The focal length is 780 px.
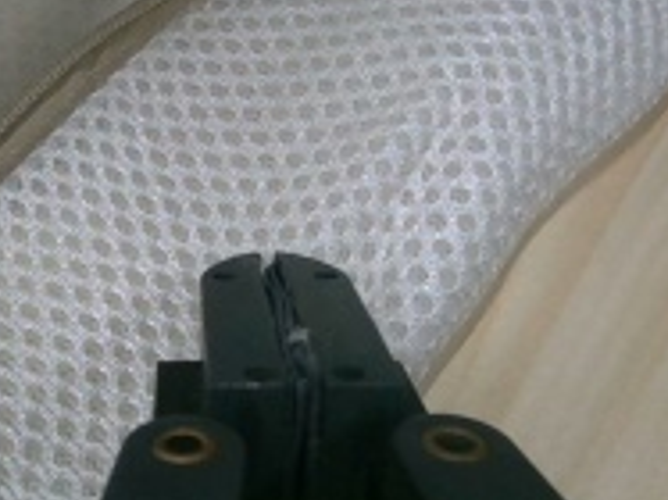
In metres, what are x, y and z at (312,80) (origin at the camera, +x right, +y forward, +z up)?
(-0.004, 0.140, 0.030)

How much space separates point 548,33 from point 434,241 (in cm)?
4.5

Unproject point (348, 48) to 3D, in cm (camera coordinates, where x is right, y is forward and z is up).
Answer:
(0.2, 14.3, 3.6)

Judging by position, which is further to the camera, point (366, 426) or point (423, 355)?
point (423, 355)

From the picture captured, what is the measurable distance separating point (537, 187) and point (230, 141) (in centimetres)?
5.1

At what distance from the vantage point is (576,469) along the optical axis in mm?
117

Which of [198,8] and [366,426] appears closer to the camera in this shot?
[366,426]

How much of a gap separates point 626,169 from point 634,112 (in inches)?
0.44

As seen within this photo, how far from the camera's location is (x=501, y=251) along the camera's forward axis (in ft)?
0.419

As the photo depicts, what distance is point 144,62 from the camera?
0.140 meters

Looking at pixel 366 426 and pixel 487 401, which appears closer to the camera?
pixel 366 426

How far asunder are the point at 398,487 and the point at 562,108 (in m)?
0.092

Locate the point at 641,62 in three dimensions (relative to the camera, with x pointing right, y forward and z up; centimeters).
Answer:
(5.3, 14.6, 3.3)

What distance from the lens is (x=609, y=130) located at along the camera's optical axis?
0.461 feet

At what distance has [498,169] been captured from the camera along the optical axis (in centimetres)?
13.1

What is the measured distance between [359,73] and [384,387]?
0.265 ft

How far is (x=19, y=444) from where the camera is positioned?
10.6 cm

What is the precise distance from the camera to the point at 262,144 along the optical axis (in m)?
0.135

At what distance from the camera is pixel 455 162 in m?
0.131

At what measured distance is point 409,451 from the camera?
65mm

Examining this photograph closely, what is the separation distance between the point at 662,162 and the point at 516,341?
43mm
